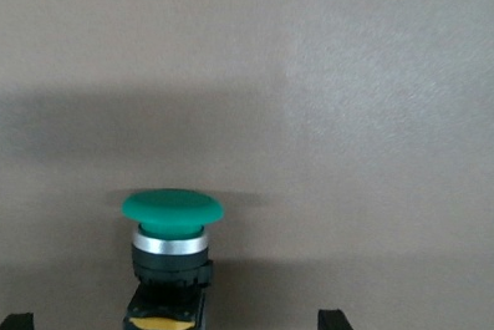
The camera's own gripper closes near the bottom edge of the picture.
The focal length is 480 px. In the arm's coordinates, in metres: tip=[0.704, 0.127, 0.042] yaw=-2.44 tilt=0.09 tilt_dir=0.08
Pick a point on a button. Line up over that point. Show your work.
Button: at (166, 323)
Spot straight below the gripper: (181, 302)
Error right in the image ≈ -0.005 m
Error up in the image ≈ -0.006 m
Image right, in the arm's axes = (cos(yaw), sin(yaw)) = (cos(-2.44), sin(-2.44)) = (-0.764, -0.645)
Image up, in the arm's axes = (-sin(yaw), cos(yaw)) = (0.645, -0.764)
Move = error right × image right + error up × image up = -0.005 × (-0.764, -0.645) + (-0.006) × (0.645, -0.764) = (0.000, 0.008) m
Target = tip + move = (0.704, 0.127) + (0.000, 0.008) = (0.704, 0.135) m
Length of the move = √(0.000² + 0.008²) = 0.008 m
Lined up already (within 0.02 m)? 0.008 < 0.02, so yes
